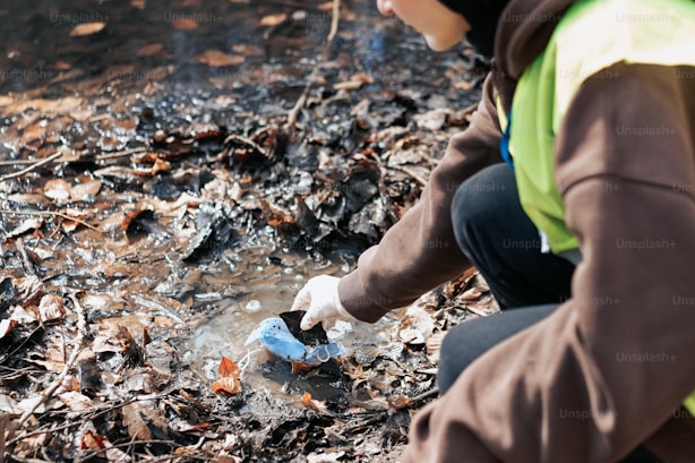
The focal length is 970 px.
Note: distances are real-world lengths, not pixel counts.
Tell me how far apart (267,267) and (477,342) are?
4.28ft

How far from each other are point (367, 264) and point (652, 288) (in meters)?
1.07

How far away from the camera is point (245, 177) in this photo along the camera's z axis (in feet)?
11.2

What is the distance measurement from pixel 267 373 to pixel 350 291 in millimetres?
386

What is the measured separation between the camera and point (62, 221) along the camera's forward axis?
10.5 feet

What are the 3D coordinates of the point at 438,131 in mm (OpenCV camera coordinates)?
(342, -374, 3621)

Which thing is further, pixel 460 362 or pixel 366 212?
pixel 366 212

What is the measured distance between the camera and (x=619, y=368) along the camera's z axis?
1418 millimetres

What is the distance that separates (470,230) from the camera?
6.65 ft

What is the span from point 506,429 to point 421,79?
274 cm

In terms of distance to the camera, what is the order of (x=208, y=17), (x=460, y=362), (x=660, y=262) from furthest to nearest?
1. (x=208, y=17)
2. (x=460, y=362)
3. (x=660, y=262)

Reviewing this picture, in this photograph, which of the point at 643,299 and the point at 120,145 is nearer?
the point at 643,299

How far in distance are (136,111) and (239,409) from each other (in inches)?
67.6

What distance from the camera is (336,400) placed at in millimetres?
2554

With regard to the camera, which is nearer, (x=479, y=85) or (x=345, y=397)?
(x=345, y=397)

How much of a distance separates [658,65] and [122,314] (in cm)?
187

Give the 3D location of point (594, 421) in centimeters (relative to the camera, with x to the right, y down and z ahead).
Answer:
(38, 29, 149)

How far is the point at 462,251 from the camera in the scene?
217cm

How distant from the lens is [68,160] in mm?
3460

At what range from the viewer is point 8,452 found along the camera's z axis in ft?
7.21

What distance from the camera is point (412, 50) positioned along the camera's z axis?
4.38 metres

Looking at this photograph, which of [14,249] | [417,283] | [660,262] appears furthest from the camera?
[14,249]

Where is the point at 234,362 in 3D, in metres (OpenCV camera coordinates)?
(-0.30, 0.35, 2.66)
